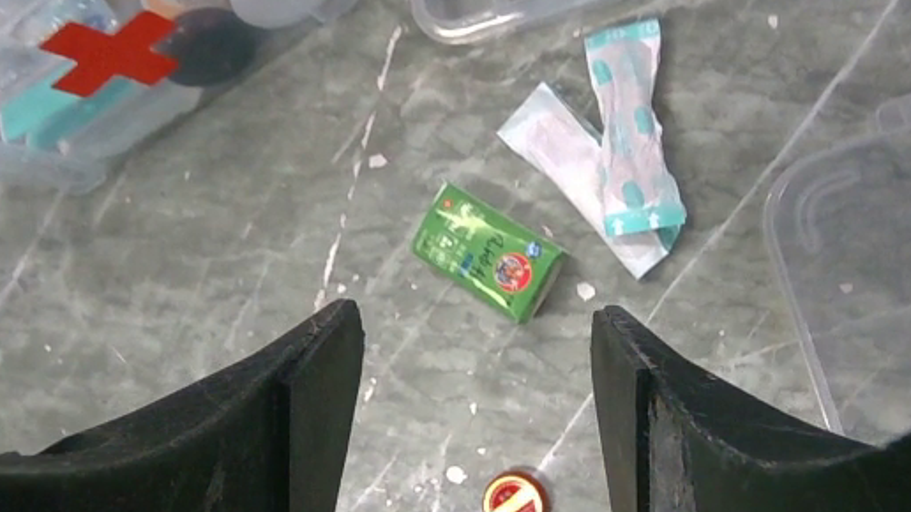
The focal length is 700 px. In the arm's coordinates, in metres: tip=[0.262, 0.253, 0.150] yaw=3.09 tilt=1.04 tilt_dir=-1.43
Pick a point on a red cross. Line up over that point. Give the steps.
Red cross: at (122, 53)
Going straight down, the gripper lands at: (601, 317)
Offset right in the picture ≈ -0.184 m
Offset up in the picture ≈ 0.107 m
Picture right, in the arm's axes = (cos(yaw), sin(yaw)) = (cos(3.09), sin(3.09)) = (-0.999, 0.052)
Picture up, in the arm's axes = (-sin(yaw), cos(yaw)) = (-0.052, -0.999)
Move = offset right × picture right + offset up × picture up = -0.184 × (-0.999, 0.052) + 0.107 × (-0.052, -0.999) = (0.178, -0.116) m
Goal = tip + move = (0.262, 0.253) + (0.178, -0.116) = (0.440, 0.137) m
Length of the move = √(0.178² + (-0.116)²) = 0.212 m
Lined up to begin with (within 0.02 m)? 0.212 ≥ 0.02, so no
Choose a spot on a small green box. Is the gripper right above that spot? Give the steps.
Small green box: at (498, 260)
Going straight down, the gripper lands at: (601, 317)
Offset right in the picture ≈ -0.036 m
Offset up in the picture ≈ 0.022 m
Picture right, in the arm's axes = (cos(yaw), sin(yaw)) = (cos(3.09), sin(3.09)) = (-0.999, 0.052)
Picture up, in the arm's axes = (-sin(yaw), cos(yaw)) = (-0.052, -0.999)
Move = offset right × picture right + offset up × picture up = -0.036 × (-0.999, 0.052) + 0.022 × (-0.052, -0.999) = (0.035, -0.024) m
Goal = tip + move = (0.262, 0.253) + (0.035, -0.024) = (0.297, 0.229) m
Length of the move = √(0.035² + (-0.024)²) = 0.042 m
Lined up (within 0.02 m)? 0.042 ≥ 0.02, so no
